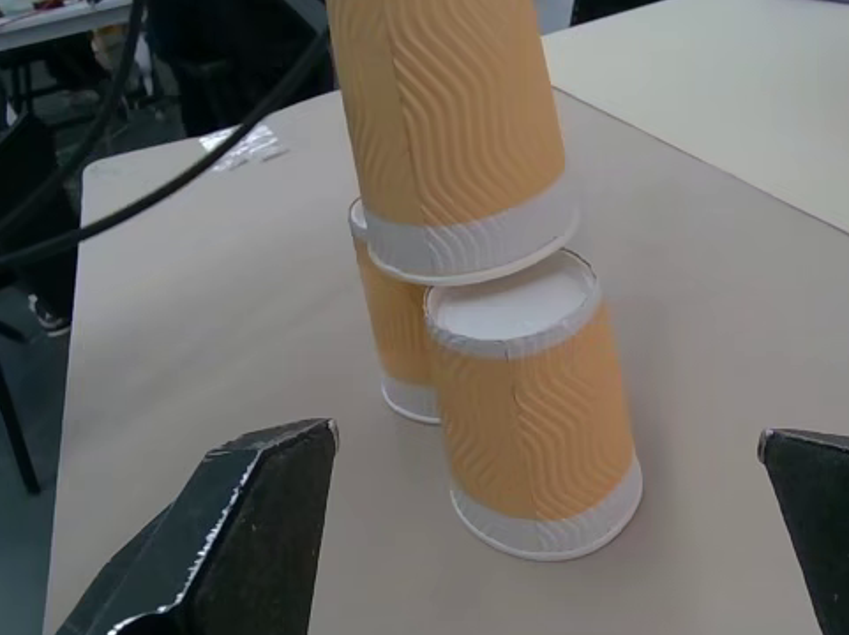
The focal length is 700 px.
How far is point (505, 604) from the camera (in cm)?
22.3
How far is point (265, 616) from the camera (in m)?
0.072
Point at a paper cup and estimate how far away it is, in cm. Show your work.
Location: (546, 471)
Endpoints: (505, 279), (561, 557)
Size in pixels = sqrt((561 - 505)^2 + (557 - 279)^2) = 284 px
Real size ≈ 9.2 cm
Depth = focal length * real size / size in pixels = 700 * 9.2 / 284 = 22.7 cm
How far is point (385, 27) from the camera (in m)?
0.166
